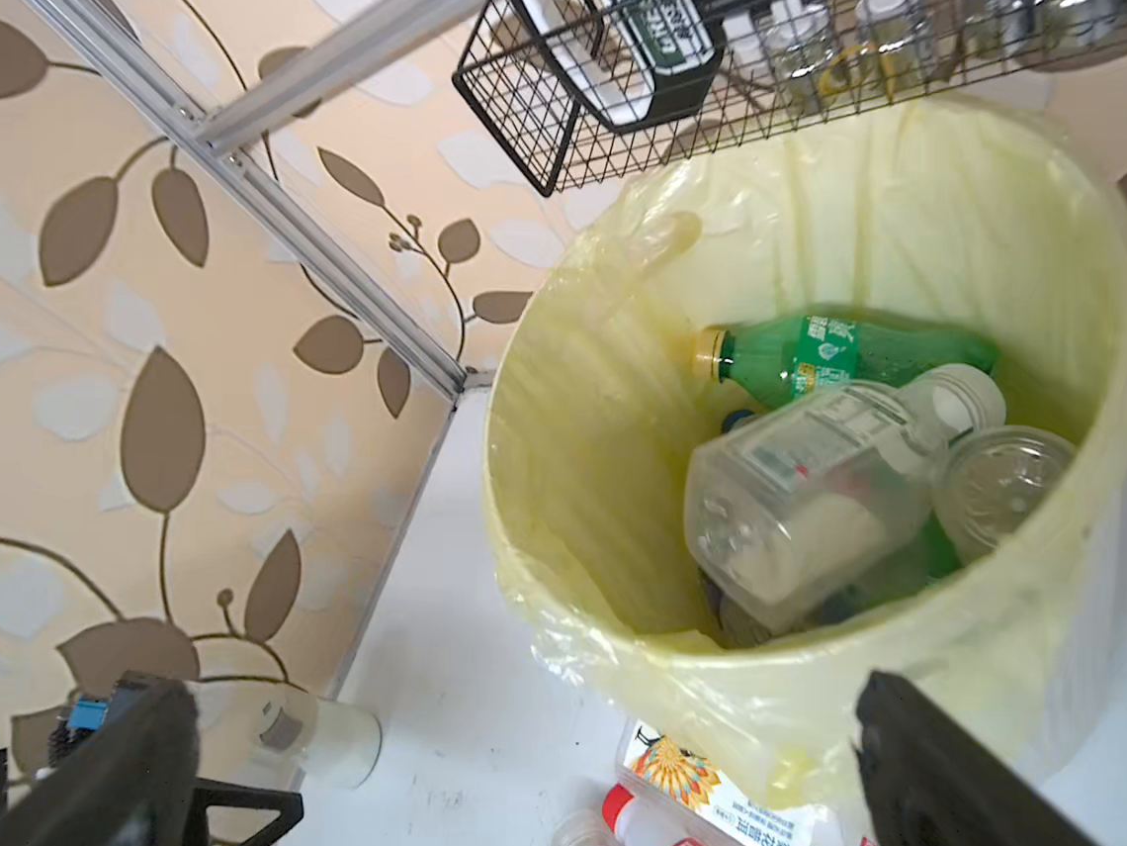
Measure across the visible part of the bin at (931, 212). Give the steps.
Real size ≈ 24.8 cm
Edges: (493, 395), (1120, 488)
Size in the image = √((1120 − 493)² + (488 − 395)²) = 634 px
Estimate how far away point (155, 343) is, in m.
0.673
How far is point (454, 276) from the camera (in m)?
0.776
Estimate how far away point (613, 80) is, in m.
0.333
